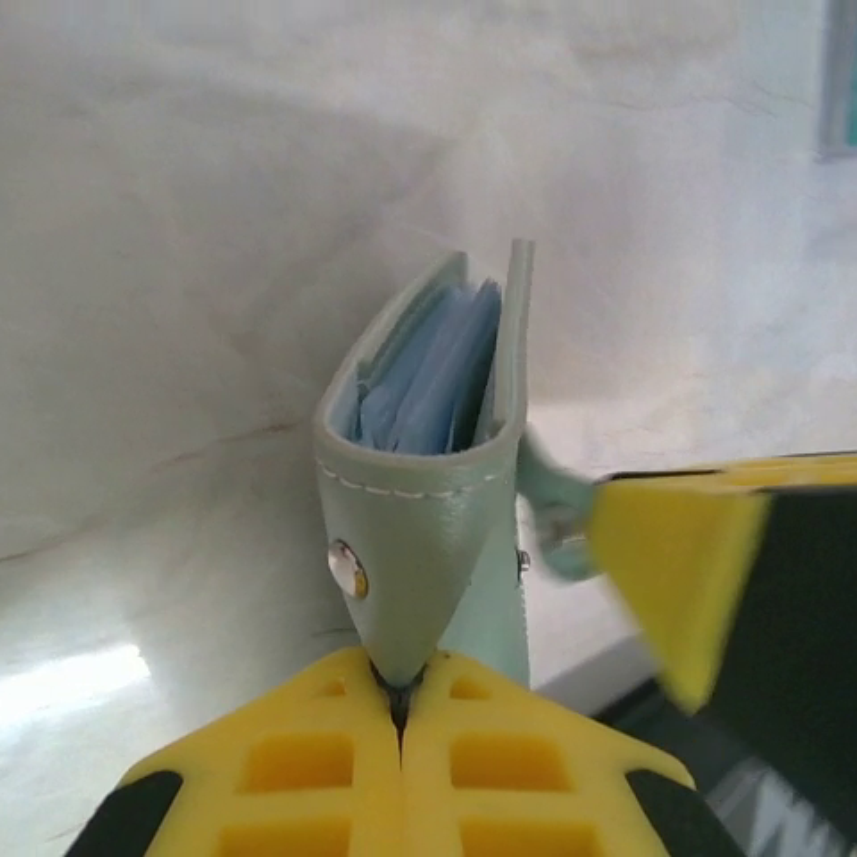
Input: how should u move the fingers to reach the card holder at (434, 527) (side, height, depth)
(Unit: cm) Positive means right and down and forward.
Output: [0.3, -3.2, -0.7]
